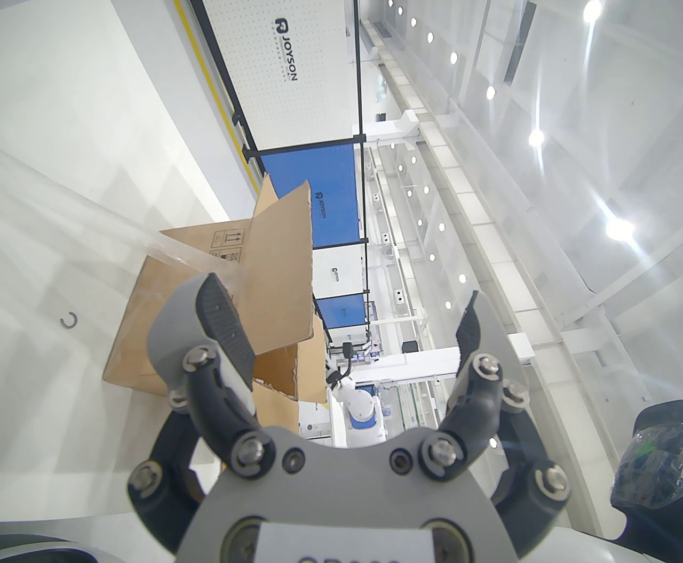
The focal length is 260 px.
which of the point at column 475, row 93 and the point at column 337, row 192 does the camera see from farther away The point at column 475, row 93
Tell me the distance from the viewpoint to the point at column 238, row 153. 2.31 m
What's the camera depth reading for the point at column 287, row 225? 0.33 m
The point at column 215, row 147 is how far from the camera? 1.90 m
